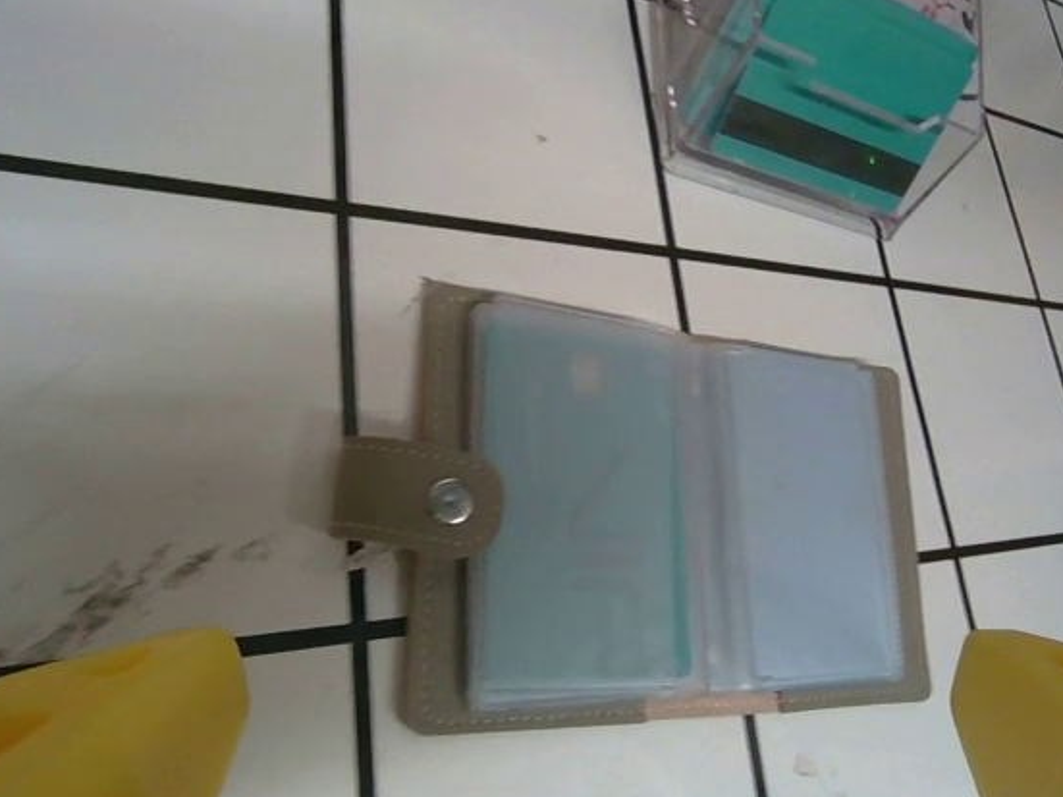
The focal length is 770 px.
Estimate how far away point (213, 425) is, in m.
0.158
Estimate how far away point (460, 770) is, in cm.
16.2
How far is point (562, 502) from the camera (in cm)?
18.1
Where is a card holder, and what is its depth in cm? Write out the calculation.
Location: (666, 531)
Endpoints: (614, 320), (637, 721)
Size in the image = √((637 − 614)² + (721 − 320)²) = 402 px
Physical size ≈ 10.0 cm
Depth = focal length × physical size / size in the image = 770 × 10.0 / 402 = 19.2 cm
